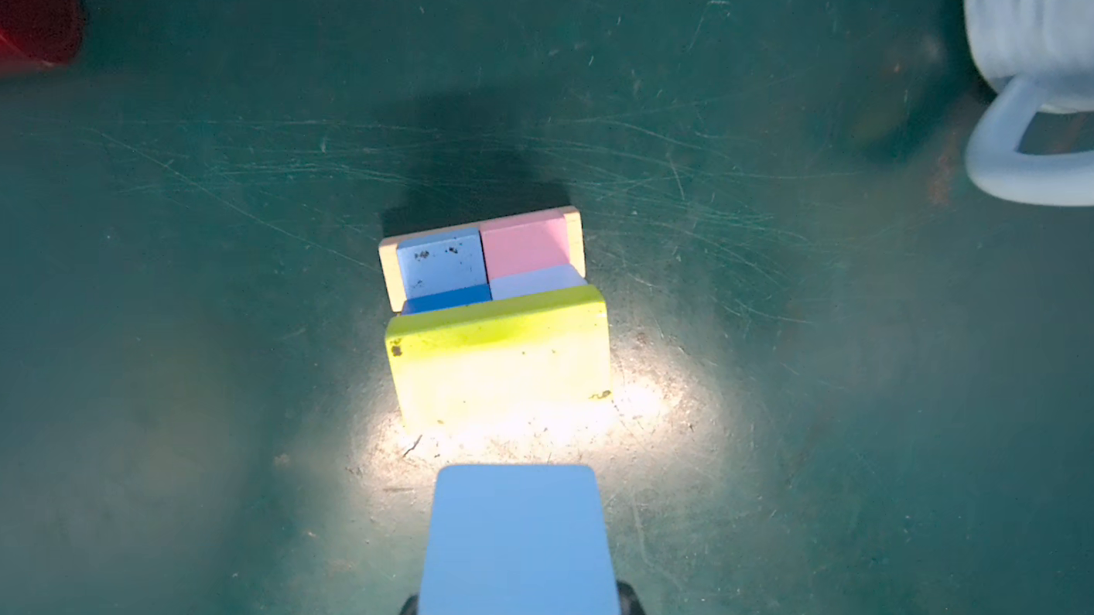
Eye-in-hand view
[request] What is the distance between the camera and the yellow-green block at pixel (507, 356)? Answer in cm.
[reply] 14.3
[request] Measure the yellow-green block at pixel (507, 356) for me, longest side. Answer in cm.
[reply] 6.0
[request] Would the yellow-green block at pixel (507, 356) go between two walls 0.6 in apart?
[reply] No
